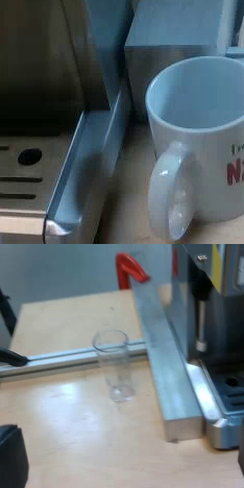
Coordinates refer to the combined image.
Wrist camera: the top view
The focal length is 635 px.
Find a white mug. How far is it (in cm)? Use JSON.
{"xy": [208, 144], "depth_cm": 42.1}
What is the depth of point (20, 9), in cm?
46.7
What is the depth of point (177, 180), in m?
0.42
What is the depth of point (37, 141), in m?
0.49
